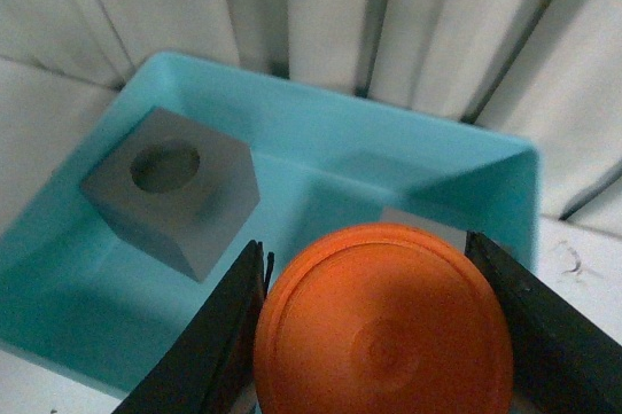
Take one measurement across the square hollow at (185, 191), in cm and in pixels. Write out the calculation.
True span ≈ 11.5 cm
Endpoints: (117, 146), (240, 228)
Span in the image = √((240 - 117)² + (228 - 146)²) = 148 px
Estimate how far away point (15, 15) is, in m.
0.43
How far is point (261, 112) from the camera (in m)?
0.39
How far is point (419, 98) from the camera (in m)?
0.33
